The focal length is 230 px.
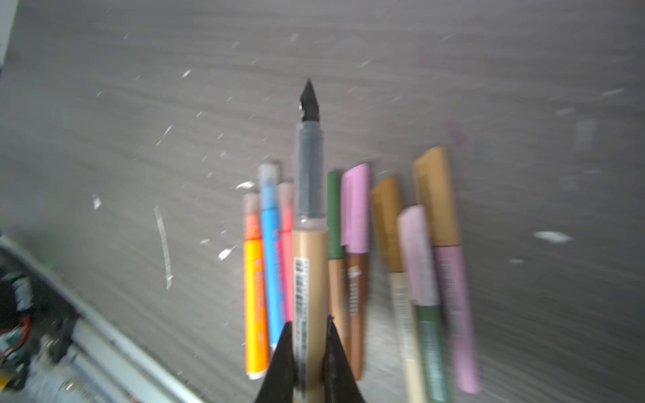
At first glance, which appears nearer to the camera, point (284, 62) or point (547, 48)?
point (547, 48)

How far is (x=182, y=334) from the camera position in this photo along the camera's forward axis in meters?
0.212

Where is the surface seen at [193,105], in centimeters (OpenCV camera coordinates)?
(-11.6, -9.2, 22.6)

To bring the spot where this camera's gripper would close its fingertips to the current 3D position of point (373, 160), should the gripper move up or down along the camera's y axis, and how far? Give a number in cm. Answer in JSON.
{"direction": "up", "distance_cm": 8.0}

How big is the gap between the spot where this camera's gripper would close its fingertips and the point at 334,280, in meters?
0.068

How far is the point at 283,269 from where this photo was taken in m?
0.173

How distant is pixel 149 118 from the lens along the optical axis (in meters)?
0.245

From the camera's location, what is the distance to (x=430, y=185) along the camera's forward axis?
0.145m

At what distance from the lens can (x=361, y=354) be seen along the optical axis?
154mm

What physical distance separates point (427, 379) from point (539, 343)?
0.065 metres

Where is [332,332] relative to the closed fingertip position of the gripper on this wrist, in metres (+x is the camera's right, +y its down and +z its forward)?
(0.009, -0.007, -0.013)

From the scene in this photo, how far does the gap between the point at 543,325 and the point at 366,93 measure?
0.174 m

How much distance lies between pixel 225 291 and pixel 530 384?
0.214m

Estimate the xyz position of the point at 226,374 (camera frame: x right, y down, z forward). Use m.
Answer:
(-0.071, 0.138, 0.193)

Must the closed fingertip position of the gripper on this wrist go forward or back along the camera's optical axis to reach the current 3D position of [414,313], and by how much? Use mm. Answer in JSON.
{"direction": "forward", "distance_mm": 48}

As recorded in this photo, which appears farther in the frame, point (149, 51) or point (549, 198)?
point (149, 51)

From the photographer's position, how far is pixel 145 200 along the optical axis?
0.239m

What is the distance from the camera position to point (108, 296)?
25.0 centimetres

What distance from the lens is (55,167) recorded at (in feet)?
0.984

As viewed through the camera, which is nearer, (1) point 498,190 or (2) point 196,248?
(1) point 498,190

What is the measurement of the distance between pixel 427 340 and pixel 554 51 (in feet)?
0.591

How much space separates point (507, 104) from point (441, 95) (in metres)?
0.038

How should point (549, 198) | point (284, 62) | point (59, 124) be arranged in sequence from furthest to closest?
point (59, 124)
point (284, 62)
point (549, 198)

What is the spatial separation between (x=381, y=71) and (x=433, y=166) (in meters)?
0.077

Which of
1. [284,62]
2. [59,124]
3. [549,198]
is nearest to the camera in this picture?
[549,198]

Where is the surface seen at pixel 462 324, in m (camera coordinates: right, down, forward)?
(0.095, 0.070, 0.139)

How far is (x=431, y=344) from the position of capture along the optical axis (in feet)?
0.453
